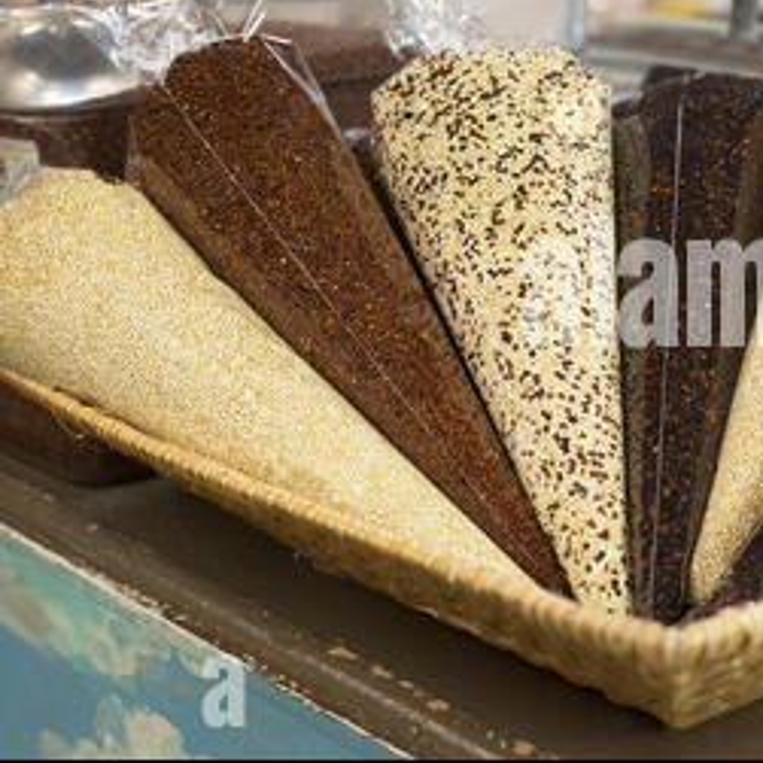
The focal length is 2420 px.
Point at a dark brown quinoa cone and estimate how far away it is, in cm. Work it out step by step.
Position in the image: (323, 265)
Endpoints: (177, 59), (560, 588)
Size in pixels = √((560 − 177)² + (588 − 59)²) = 653 px
Actual size ≈ 30.2 cm
Depth = focal length × actual size / size in pixels = 2420 × 30.2 / 653 = 111.9 cm
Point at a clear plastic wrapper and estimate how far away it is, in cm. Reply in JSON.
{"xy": [521, 259], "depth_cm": 109.6}
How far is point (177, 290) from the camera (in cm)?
111.3
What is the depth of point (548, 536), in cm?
101.7
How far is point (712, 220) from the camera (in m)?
1.132
